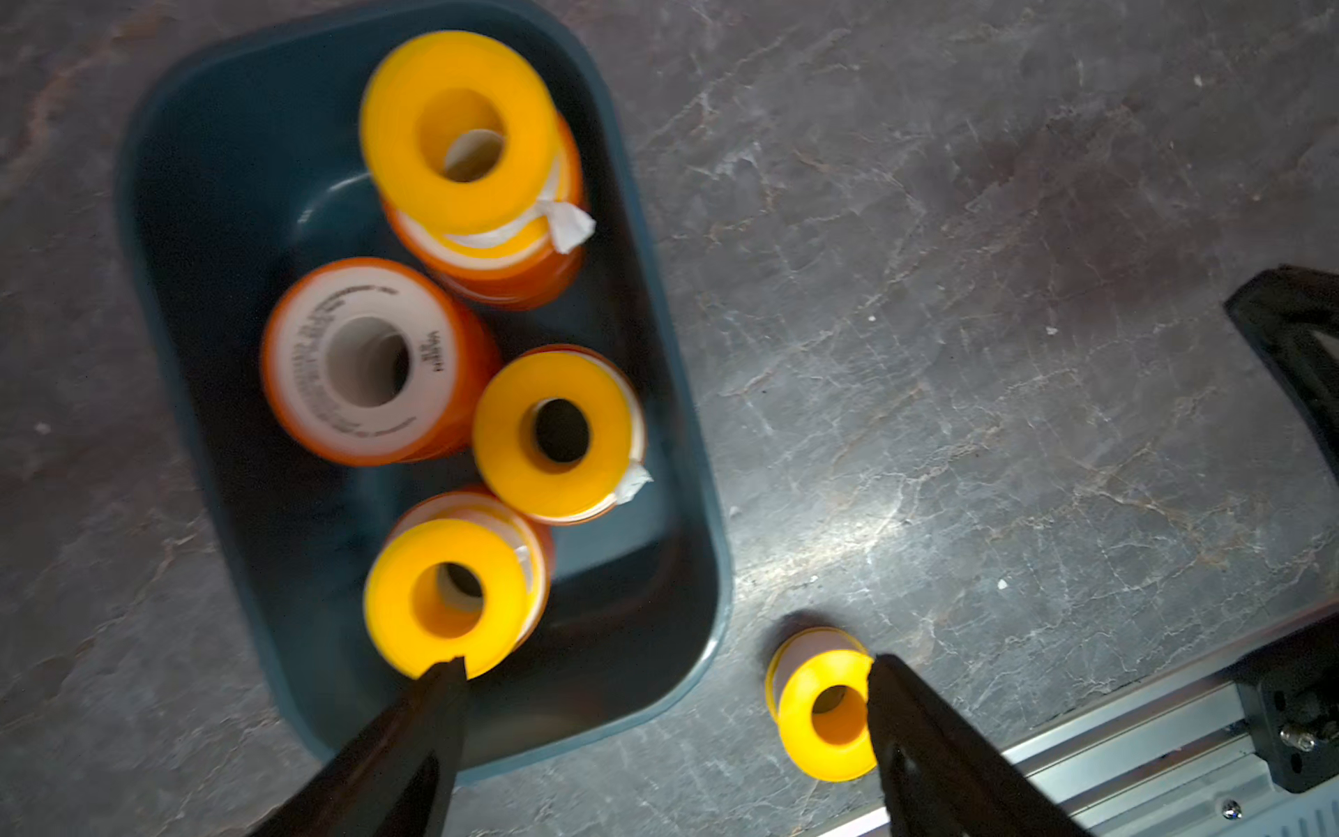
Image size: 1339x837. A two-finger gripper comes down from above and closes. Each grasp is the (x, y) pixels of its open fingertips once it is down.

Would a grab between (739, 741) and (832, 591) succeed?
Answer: No

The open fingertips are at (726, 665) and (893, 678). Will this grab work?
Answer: Yes

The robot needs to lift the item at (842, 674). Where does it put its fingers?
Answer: [[747, 684], [870, 694]]

